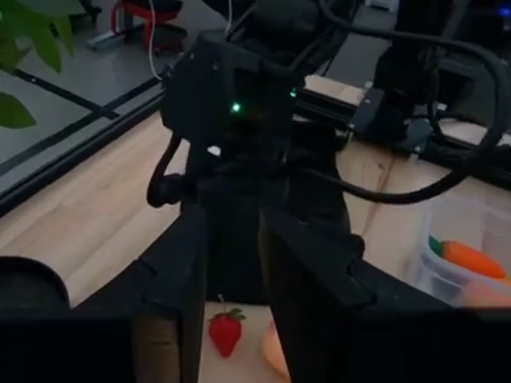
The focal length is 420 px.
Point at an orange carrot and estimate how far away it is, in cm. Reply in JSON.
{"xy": [460, 255], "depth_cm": 46.7}
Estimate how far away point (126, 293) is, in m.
0.063
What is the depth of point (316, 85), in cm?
86.5
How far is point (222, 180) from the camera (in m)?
0.346
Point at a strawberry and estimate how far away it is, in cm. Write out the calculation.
Position in the image: (226, 321)
Endpoints: (215, 346), (236, 308)
Apparent size = √((236 − 215)² + (346 − 308)²) = 43 px
True size ≈ 4.1 cm
Distance from the camera = focal length × true size ÷ apparent size = 420 × 4.1 ÷ 43 = 40.0 cm
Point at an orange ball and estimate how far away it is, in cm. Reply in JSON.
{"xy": [268, 346], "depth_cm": 37.7}
